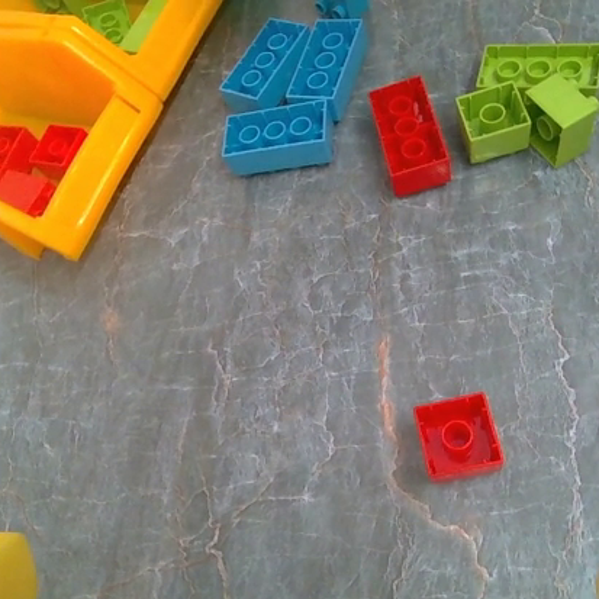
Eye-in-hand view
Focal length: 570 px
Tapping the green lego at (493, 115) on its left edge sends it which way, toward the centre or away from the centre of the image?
away from the centre

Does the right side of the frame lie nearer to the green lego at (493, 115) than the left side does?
yes

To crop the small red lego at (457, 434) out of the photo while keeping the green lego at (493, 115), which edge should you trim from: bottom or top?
bottom

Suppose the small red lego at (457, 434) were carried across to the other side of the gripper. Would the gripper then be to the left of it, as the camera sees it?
no

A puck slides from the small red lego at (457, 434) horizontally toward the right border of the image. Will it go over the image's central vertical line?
no

